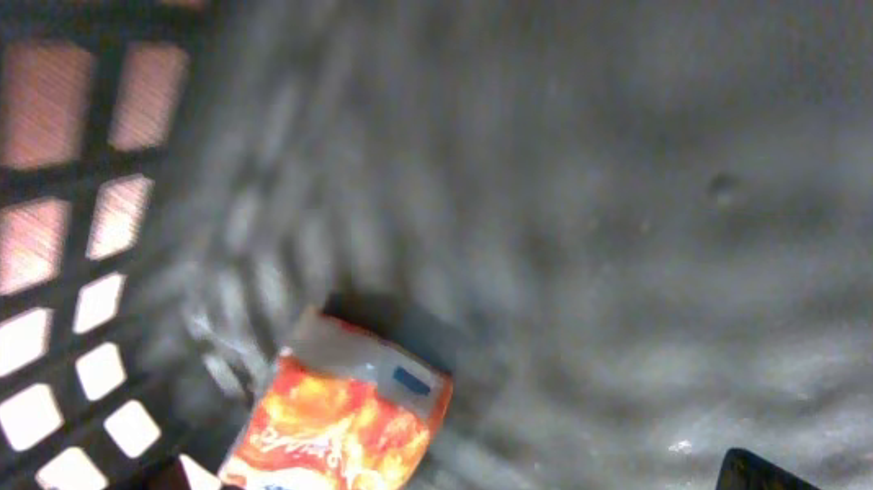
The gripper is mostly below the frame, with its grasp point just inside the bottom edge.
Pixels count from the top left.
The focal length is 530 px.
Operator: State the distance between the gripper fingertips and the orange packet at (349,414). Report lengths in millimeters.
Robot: 67
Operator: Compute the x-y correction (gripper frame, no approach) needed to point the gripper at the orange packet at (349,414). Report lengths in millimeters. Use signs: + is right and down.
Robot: (-31, 27)
